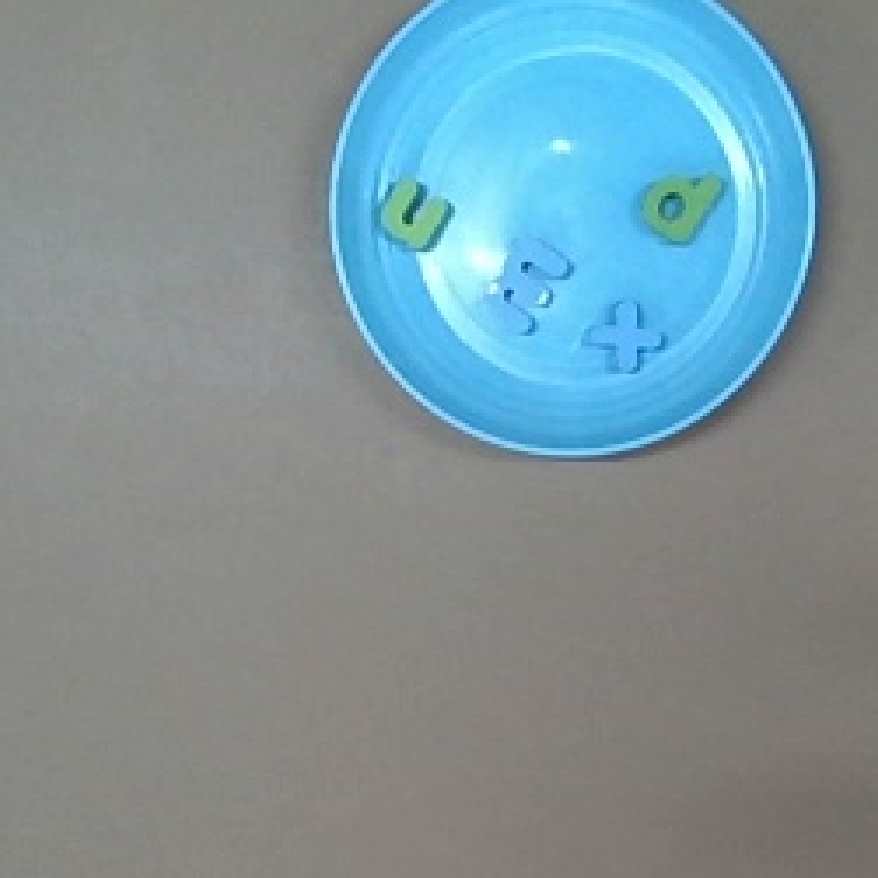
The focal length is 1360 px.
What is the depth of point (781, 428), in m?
0.587
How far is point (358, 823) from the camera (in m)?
0.622
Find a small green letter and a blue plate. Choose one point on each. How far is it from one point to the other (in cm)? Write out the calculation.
Small green letter: at (676, 208), depth ≈ 56.9 cm
Blue plate: at (575, 155), depth ≈ 56.8 cm
Difference in the image plane ≈ 4.8 cm
Depth difference = 56.9 - 56.8 = 0.1 cm
Total distance = √(difference in the image plane² + depth difference²) = √(4.8² + 0.1²) = 4.8 cm
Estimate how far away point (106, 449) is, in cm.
60.0
